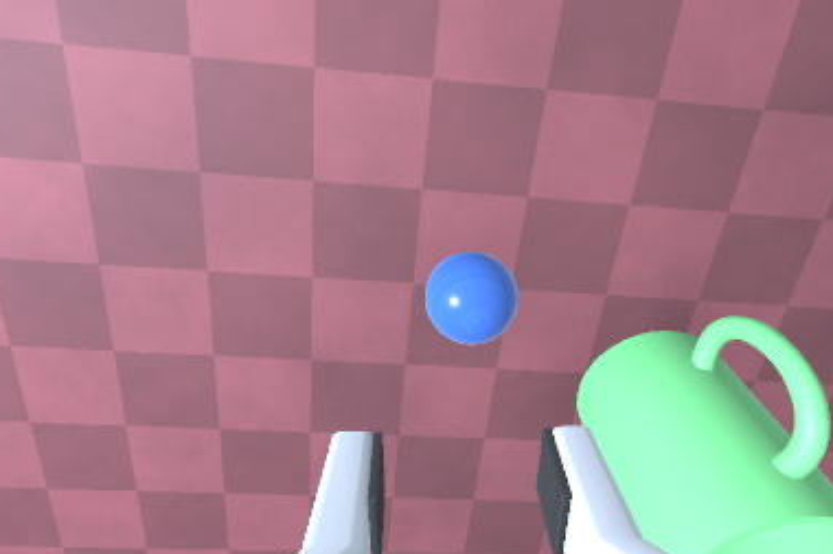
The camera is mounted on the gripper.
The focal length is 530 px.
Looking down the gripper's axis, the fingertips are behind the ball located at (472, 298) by 9 cm.
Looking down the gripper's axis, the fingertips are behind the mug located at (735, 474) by 4 cm.
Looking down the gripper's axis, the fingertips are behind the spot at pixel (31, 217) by 12 cm.
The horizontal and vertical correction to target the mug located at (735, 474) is 10 cm to the right and 6 cm down.
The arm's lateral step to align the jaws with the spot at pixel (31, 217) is 17 cm to the left.
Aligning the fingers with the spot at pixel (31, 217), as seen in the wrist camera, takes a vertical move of 1 cm up.
